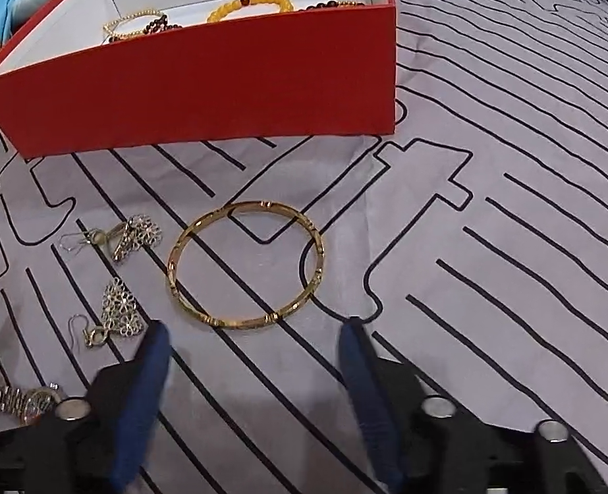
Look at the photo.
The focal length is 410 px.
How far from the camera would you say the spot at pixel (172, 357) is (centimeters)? Its depth is about 14.3 centimeters.
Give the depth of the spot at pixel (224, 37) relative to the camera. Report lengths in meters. About 0.142 meters from the camera.
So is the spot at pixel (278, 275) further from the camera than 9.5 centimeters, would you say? Yes.
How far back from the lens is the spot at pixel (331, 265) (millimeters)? It's 155 millimeters away.
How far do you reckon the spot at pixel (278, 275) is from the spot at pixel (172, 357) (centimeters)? It comes to 5.1 centimeters.
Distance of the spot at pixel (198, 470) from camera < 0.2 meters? Yes.
